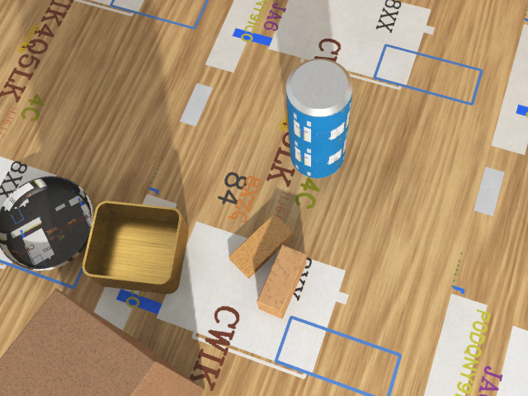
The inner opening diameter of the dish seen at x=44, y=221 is 3.5 inches.
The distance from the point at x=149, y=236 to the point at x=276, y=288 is 5.5 inches.
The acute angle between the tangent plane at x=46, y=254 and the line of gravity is 90 degrees.
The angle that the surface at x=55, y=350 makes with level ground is 0 degrees.
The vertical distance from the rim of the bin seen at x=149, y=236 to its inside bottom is 1.4 inches.
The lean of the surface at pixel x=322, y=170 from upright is 0 degrees.
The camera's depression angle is 69 degrees.
